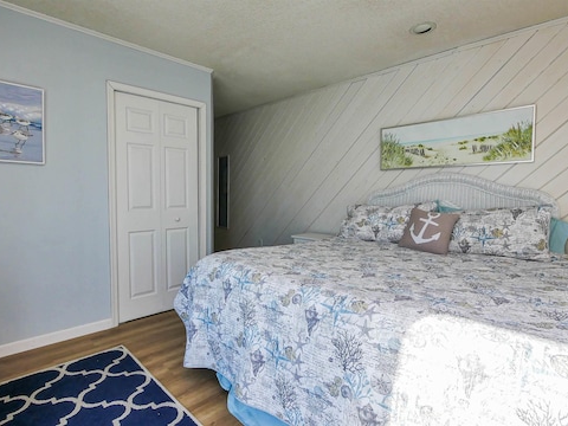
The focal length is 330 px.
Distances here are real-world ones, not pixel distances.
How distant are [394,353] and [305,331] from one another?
395 millimetres

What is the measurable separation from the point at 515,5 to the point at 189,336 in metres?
3.02

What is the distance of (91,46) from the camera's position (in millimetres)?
2576

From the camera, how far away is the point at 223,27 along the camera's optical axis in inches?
98.6

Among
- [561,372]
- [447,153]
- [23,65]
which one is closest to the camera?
[561,372]

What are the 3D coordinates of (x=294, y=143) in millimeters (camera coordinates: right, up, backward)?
(121, 893, -4206)

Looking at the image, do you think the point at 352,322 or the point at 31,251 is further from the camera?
the point at 31,251

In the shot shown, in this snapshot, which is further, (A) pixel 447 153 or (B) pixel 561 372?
(A) pixel 447 153

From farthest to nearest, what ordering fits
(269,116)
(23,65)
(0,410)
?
1. (269,116)
2. (23,65)
3. (0,410)

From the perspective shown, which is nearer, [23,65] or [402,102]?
[23,65]

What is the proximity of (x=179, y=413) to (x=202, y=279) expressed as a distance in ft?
2.28

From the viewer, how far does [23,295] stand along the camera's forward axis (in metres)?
2.30

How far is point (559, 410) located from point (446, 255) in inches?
61.7

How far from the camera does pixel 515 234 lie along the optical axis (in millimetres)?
2225

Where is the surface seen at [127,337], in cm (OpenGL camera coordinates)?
(-126, -100, -257)

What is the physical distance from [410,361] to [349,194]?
8.83 ft

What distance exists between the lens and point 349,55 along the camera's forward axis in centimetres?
299

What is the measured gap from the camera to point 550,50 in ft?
8.05

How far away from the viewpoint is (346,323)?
1234 mm

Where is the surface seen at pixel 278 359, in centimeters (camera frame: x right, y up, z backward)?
(-3, -66, -146)

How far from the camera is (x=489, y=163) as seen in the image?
270 centimetres

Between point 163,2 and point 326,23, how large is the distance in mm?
1157

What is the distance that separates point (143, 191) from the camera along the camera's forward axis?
2.99 m
